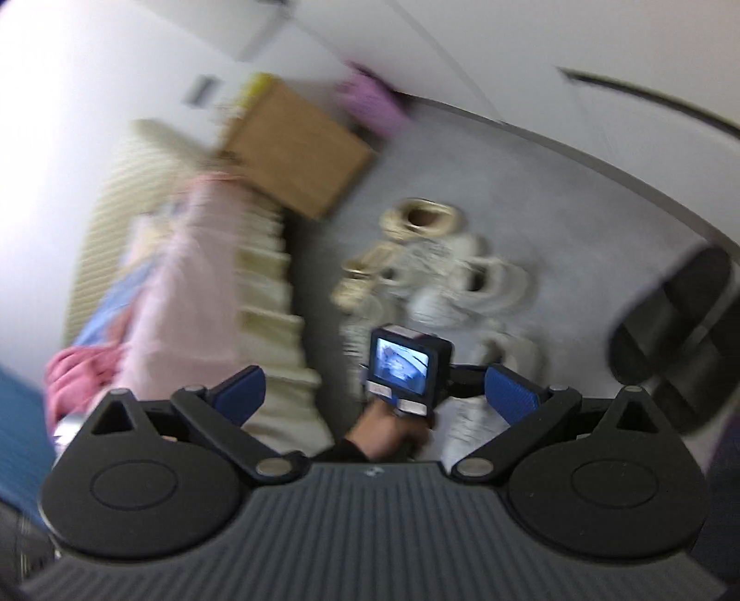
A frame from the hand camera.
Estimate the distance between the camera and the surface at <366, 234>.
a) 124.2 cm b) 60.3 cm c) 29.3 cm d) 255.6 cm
a
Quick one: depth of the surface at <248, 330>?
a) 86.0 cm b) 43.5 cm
a
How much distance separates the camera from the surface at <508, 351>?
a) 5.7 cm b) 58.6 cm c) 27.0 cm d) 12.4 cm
b
